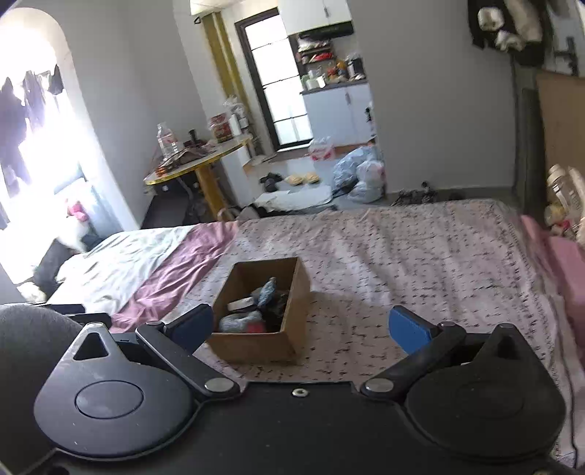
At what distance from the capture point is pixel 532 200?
59.1 centimetres

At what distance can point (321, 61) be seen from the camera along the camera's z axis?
8.587 feet

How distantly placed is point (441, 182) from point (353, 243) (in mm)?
1213

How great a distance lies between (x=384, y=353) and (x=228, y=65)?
3.591 meters

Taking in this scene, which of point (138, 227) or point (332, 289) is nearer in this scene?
point (332, 289)

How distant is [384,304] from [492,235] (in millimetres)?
335

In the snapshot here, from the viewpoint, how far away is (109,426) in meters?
0.034

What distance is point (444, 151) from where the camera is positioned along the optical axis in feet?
4.739

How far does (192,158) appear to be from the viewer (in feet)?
3.555

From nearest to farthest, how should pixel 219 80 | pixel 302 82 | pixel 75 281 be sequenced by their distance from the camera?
1. pixel 75 281
2. pixel 302 82
3. pixel 219 80

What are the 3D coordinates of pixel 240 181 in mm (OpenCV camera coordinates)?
(-481, -487, 2146)

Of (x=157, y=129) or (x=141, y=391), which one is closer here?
(x=141, y=391)

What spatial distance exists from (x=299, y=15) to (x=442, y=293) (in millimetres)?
2950

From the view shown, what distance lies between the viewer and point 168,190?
1610 mm

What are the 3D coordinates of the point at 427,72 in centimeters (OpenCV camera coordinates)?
(71.8, -95.5, 119.9)

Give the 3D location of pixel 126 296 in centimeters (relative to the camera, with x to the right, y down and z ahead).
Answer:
(-59.7, 19.0, 79.5)

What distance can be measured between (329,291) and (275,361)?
204 mm

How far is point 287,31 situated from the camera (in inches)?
89.41

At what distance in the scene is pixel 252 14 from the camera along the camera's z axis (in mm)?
2470

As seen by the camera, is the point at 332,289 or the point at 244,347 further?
the point at 332,289

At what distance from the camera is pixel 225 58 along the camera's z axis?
2801mm

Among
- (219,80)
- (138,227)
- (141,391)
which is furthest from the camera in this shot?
(219,80)

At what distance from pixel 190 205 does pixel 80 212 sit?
5.158 feet
